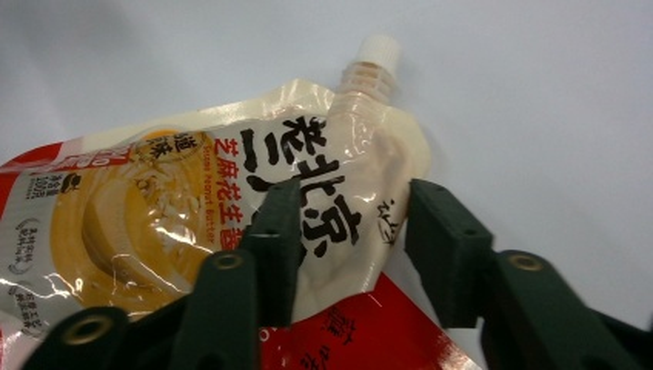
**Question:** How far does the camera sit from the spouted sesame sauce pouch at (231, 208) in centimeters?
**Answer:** 11.1

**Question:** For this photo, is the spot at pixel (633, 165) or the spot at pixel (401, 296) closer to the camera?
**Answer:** spot at pixel (401, 296)

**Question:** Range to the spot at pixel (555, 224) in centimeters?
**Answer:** 12.0

